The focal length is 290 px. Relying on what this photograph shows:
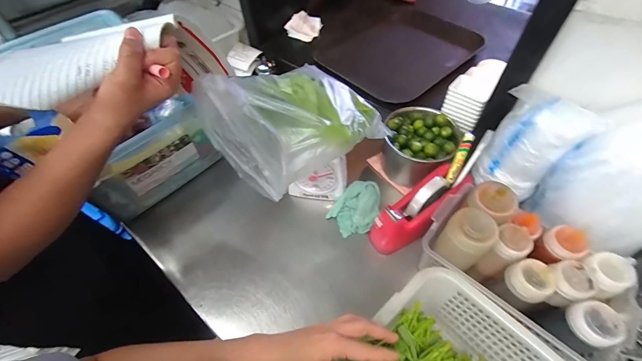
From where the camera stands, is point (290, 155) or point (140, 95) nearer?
point (140, 95)

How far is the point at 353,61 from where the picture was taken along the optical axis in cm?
88.6

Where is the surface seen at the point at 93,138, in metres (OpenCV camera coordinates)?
(-0.282, -0.052, 0.362)

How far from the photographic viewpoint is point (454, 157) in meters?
0.533

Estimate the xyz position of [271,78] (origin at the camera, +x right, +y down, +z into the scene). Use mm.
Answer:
(-80, -165, 474)

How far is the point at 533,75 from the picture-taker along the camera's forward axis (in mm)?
474

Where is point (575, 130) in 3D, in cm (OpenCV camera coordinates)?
(34.2, -6.8, 39.3)

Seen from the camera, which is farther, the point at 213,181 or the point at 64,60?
the point at 213,181

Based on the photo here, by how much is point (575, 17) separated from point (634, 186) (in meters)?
0.239

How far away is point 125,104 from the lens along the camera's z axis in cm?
34.3

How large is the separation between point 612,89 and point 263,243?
0.660 meters

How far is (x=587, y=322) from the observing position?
13.93 inches

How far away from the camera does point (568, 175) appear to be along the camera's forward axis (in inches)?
16.83

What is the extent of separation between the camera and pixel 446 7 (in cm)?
102.2

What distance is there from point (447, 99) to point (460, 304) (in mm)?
413

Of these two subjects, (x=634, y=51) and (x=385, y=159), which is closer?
(x=634, y=51)

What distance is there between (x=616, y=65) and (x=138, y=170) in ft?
2.581

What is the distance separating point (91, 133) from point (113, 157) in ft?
0.479

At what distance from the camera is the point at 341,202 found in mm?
612

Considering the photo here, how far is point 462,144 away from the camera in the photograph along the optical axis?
1.686ft

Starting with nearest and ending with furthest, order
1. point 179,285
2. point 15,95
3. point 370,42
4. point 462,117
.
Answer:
point 15,95, point 179,285, point 462,117, point 370,42

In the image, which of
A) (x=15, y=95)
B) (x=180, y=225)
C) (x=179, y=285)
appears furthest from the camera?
(x=180, y=225)

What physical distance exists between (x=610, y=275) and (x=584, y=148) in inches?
6.78
